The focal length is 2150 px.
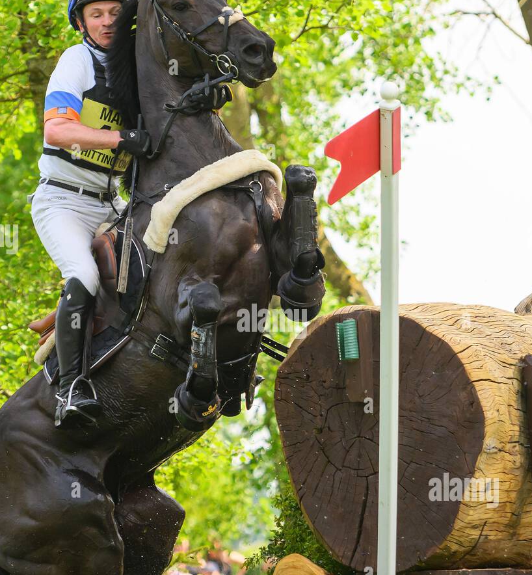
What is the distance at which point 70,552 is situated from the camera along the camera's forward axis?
460 inches

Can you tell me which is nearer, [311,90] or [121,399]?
[121,399]

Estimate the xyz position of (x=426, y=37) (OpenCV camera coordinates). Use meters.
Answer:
(2.24, -3.49, 30.19)

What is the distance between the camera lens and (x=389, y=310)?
1024 centimetres

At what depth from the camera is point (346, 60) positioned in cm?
3688

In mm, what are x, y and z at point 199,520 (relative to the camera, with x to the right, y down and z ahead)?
(-1160, 4045, 37368)

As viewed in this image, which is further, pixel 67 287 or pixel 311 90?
pixel 311 90

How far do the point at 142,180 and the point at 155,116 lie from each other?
35cm

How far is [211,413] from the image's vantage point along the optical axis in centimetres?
1084

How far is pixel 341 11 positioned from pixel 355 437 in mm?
15676

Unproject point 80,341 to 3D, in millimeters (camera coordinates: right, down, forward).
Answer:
(-973, 282, 11320)

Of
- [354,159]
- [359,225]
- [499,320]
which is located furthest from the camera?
[359,225]

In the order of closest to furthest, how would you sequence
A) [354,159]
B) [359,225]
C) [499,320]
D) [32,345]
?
[354,159]
[499,320]
[32,345]
[359,225]

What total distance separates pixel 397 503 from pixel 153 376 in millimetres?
1435

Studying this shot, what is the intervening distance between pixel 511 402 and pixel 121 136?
7.98ft

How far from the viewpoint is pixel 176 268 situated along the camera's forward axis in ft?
35.7

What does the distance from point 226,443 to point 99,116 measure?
16.7m

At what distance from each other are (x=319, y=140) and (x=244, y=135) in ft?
18.1

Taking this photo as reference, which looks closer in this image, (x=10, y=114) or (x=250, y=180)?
(x=250, y=180)

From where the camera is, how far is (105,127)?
38.3 feet

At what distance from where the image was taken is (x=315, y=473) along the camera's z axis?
11.6 meters

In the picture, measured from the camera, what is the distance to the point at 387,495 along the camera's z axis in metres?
10.1

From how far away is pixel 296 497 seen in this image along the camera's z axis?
465 inches
